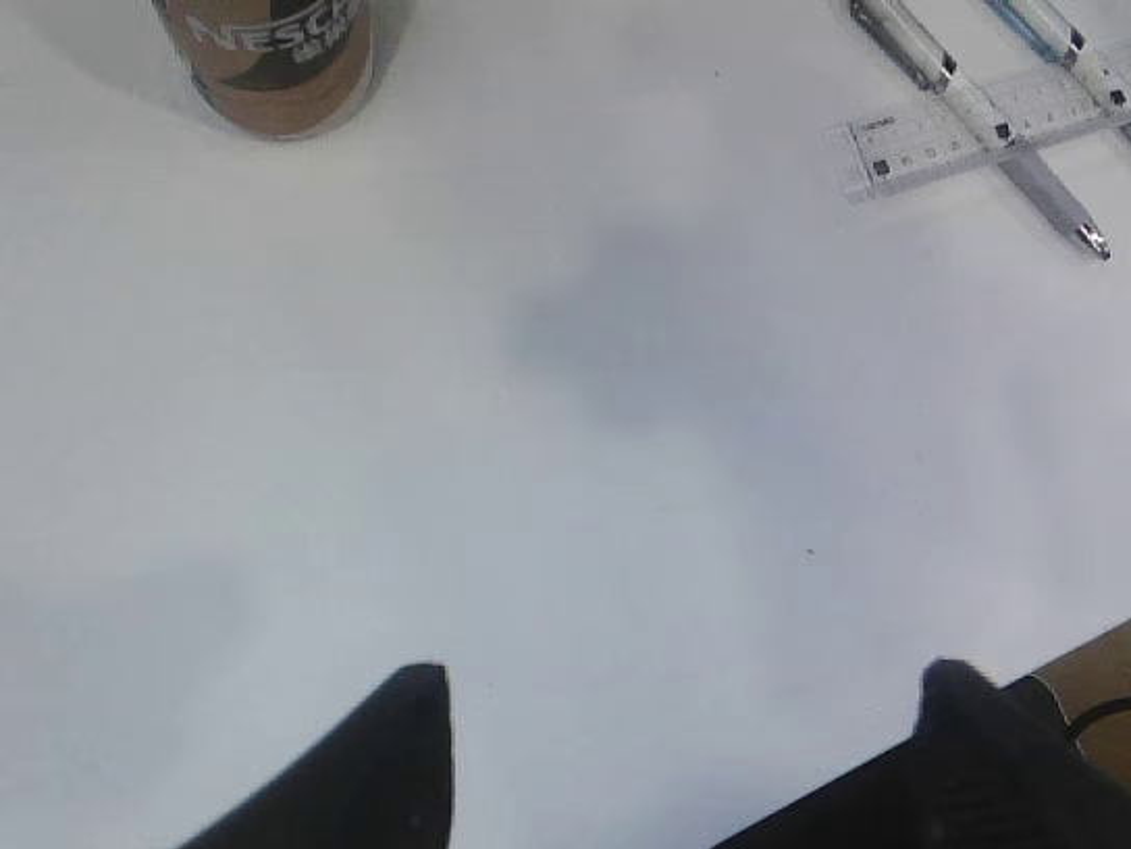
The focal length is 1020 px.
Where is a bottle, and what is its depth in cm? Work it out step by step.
Location: (283, 67)
Edge pixels: (190, 69), (371, 69)
Size in pixels = 371 - 190 = 181 px
Physical size ≈ 5.2 cm
Depth = focal length × physical size / size in pixels = 1020 × 5.2 / 181 = 29.3 cm
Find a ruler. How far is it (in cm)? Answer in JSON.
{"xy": [917, 144], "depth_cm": 37.0}
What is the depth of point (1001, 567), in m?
0.358
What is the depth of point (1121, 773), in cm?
116.7
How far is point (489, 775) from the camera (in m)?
0.315
